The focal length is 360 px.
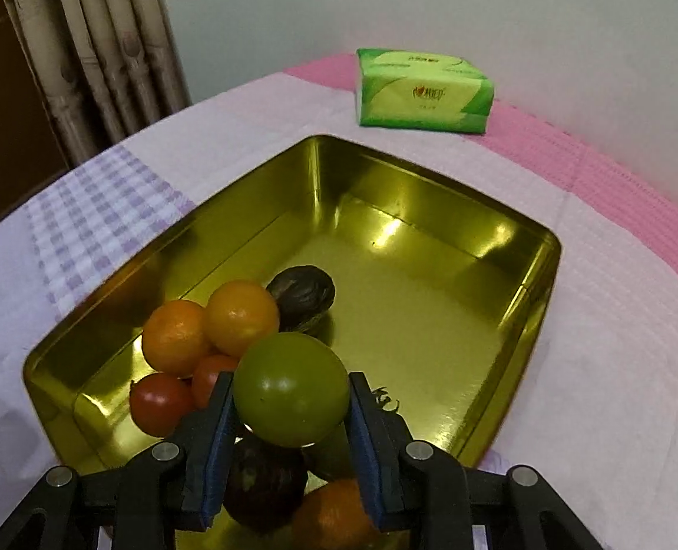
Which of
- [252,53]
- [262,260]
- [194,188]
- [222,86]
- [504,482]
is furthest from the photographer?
[222,86]

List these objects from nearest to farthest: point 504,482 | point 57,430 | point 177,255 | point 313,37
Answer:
point 504,482 < point 57,430 < point 177,255 < point 313,37

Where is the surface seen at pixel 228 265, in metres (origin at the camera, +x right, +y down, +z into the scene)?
(-0.068, -0.006, 0.219)

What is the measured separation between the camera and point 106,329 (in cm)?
16.1

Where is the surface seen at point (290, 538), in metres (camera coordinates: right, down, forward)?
(-0.017, 0.111, 0.123)

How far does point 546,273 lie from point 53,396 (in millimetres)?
264

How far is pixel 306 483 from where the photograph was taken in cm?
12.4

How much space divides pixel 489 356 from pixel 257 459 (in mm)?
128

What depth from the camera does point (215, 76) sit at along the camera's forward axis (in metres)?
0.826

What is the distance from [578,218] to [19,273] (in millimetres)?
479

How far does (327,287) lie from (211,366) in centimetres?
6.7

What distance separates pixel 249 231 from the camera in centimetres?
22.8

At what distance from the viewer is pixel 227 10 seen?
2.061 ft

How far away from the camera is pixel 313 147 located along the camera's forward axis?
0.777 feet

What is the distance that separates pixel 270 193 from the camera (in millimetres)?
228

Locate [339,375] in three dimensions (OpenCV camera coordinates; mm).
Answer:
(0, 30, 107)

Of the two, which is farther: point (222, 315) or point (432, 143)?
point (432, 143)

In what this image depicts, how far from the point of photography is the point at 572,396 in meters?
0.163

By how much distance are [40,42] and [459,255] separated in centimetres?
107.1

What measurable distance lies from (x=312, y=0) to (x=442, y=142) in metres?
0.400

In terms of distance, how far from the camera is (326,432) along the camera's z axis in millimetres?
102

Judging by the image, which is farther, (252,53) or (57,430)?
(252,53)

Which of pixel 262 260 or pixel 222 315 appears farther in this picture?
pixel 262 260
